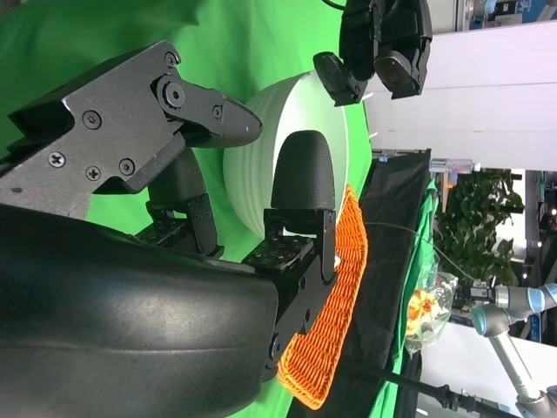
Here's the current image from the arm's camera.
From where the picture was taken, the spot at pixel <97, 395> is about 6.1 cm away.
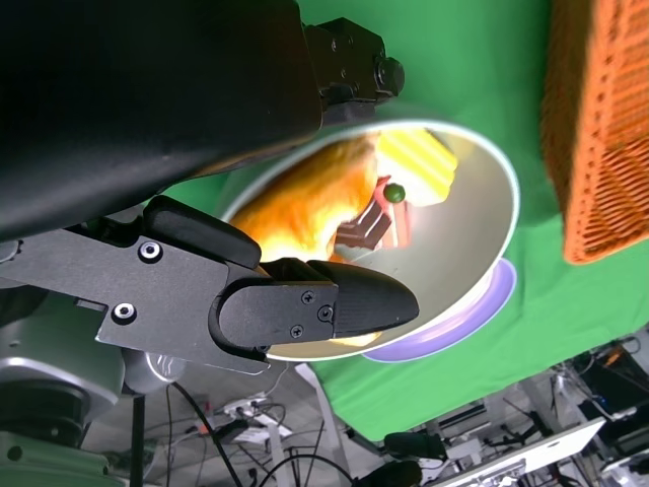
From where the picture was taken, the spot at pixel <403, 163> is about 22.5 cm away.
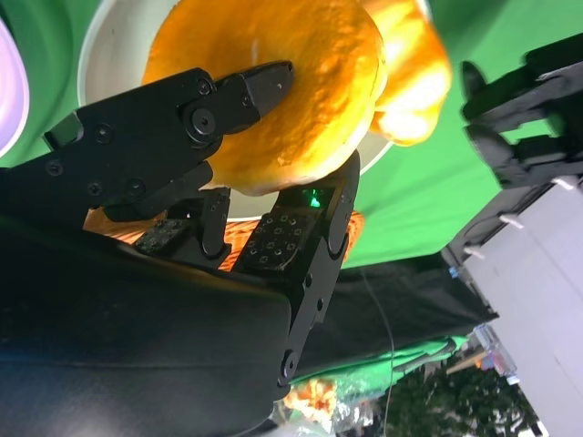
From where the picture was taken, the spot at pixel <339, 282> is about 100.3 cm away.
